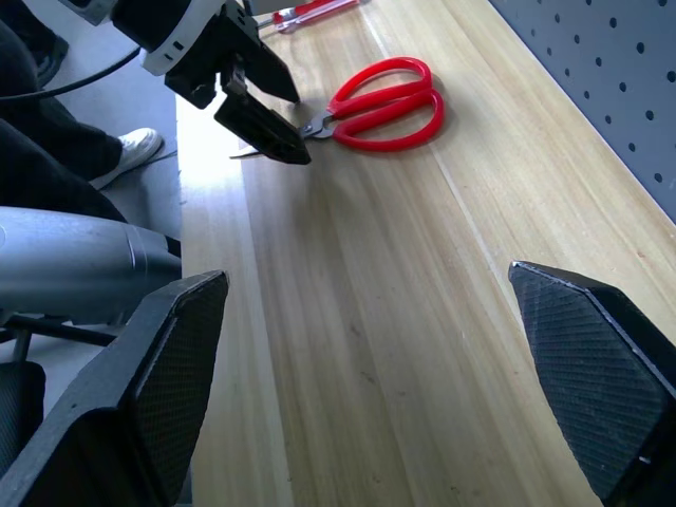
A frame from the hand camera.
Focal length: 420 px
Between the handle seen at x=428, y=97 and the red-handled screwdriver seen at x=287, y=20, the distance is 185mm.
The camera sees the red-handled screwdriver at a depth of 404mm.
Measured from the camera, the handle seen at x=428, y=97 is 311mm away.
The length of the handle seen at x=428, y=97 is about 73mm.
